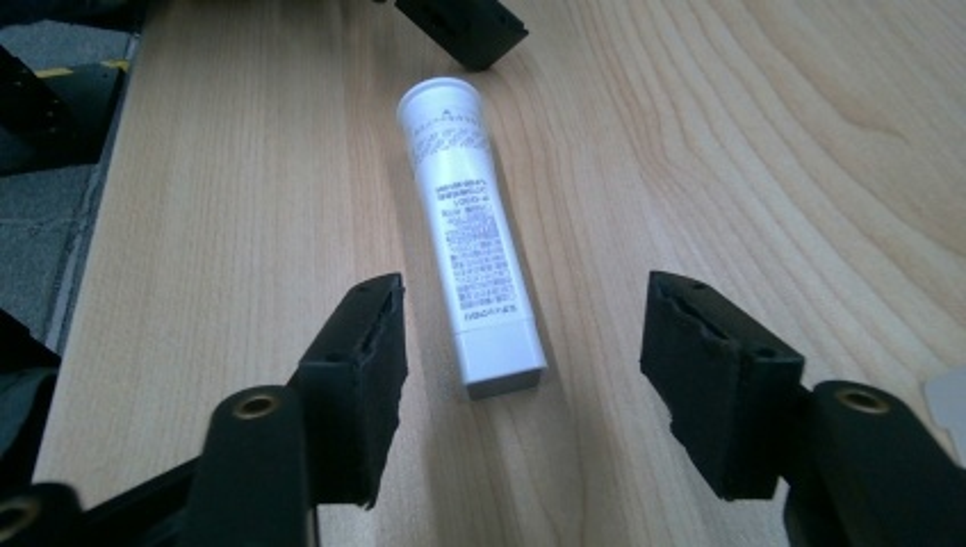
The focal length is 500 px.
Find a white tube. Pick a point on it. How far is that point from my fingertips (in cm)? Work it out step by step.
Where the fingertips would meet: pixel (520, 311), depth ~ 11.2 cm
White tube: pixel (440, 117), depth ~ 13.6 cm
Forward = object depth - fingertip depth = 13.6 - 11.2 = 2.4 cm
Right of the fingertips ~ -2.0 cm
Down from the fingertips ~ -5.2 cm
Total distance = sqrt(forward**2 + right**2 + down**2) = sqrt(2.4**2 + (-2.0)**2 + (-5.2)**2) = 6.1 cm
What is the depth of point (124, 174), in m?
0.17
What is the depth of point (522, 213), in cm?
15.0
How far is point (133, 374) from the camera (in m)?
0.13
